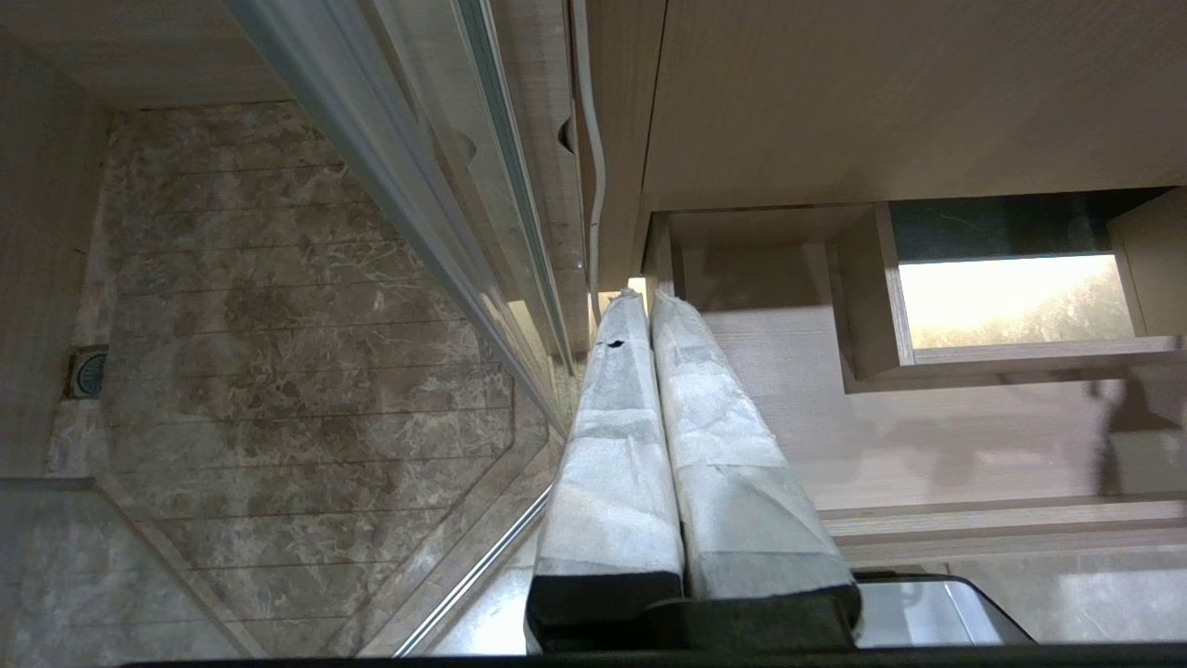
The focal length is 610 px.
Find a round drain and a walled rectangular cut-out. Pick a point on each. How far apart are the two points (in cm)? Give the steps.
Round drain: at (90, 372), depth ~ 98.4 cm
Walled rectangular cut-out: at (1010, 305), depth ~ 81.1 cm
Difference across the image ~ 139.0 cm
Depth difference = 98.4 - 81.1 = 17.3 cm
Distance = sqrt(difference across the image**2 + depth difference**2) = sqrt(139.0**2 + 17.3**2) = 140.1 cm
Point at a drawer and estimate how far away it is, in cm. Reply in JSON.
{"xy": [787, 409], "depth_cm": 76.2}
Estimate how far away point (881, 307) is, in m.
0.674
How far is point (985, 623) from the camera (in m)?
0.700
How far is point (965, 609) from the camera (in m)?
0.721
